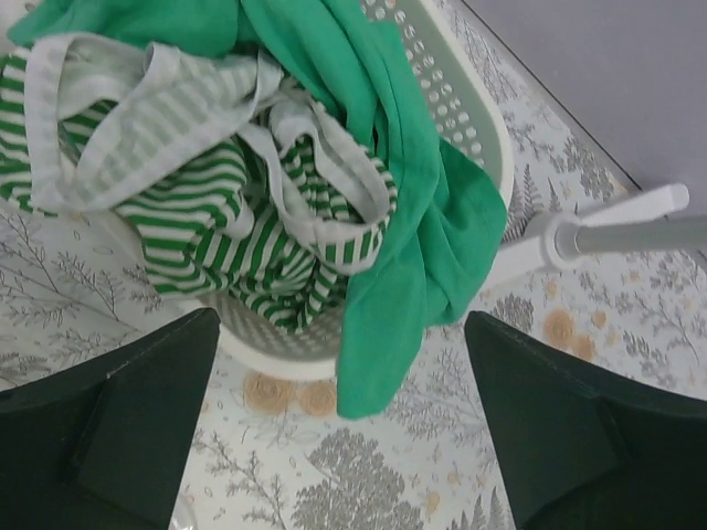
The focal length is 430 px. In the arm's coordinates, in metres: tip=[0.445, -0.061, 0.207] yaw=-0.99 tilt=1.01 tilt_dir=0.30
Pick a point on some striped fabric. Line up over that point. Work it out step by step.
Striped fabric: pixel (278, 212)
Where the gripper would land: (262, 312)
Offset right in the picture ~ -0.006 m (measured parallel to the ground, though from here the point appears right of the landing spot)
Offset up in the picture ~ 0.048 m
Picture right, in the arm's axes = (cos(yaw), sin(yaw)) = (cos(-0.99), sin(-0.99)) = (0.549, -0.836)
Picture up, in the arm's axes = (-sin(yaw), cos(yaw)) = (0.836, 0.549)
Move = offset right * picture right + offset up * picture up = -0.006 * (0.549, -0.836) + 0.048 * (0.836, 0.549) = (0.037, 0.031) m
Target = tip + move = (0.445, -0.061) + (0.037, 0.031) = (0.482, -0.030) m
Distance to move = sqrt(0.037**2 + 0.031**2) = 0.048 m
Lined up before the move (within 0.02 m)? 0.048 >= 0.02, so no
